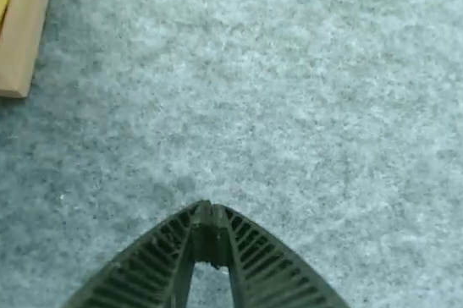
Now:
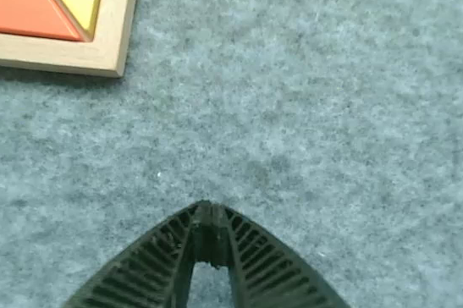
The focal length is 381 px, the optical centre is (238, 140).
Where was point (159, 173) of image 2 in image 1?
[62, 196]
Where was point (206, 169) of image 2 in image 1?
[112, 191]
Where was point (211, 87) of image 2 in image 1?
[118, 110]
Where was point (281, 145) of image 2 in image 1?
[187, 167]
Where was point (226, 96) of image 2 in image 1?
[133, 118]
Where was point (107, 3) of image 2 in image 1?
[12, 24]
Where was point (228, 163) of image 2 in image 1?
[135, 185]
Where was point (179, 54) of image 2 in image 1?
[88, 76]
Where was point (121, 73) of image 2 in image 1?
[25, 93]
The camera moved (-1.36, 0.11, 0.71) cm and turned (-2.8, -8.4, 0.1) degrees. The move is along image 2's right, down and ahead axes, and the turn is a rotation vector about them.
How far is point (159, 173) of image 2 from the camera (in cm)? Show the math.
In image 1: (62, 196)
Lens distortion: small
With the camera's turn undone = (62, 196) rotated by (2.8, 8.4, -0.1) degrees = (127, 175)
Parallax in x = 127 - 159 = -32 px
Pixels from centre = 127 - 238 = -111 px
Depth = (focal length · move right - pixels from centre · move ahead) / parallax = (381 · (-1.36) - (-111) · 0.71) / (-32) = (-518.16 - (-78.81)) / (-32) = -439.35 / (-32) = 13.7 cm
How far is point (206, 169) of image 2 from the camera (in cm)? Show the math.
In image 1: (112, 191)
Lens distortion: small
With the camera's turn undone = (112, 191) rotated by (2.8, 8.4, -0.1) degrees = (172, 171)
Parallax in x = 172 - 206 = -34 px
Pixels from centre = 172 - 238 = -66 px
Depth = (focal length · move right - pixels from centre · move ahead) / parallax = (381 · (-1.36) - (-66) · 0.71) / (-34) = (-518.16 - (-46.86)) / (-34) = -471.3 / (-34) = 13.9 cm
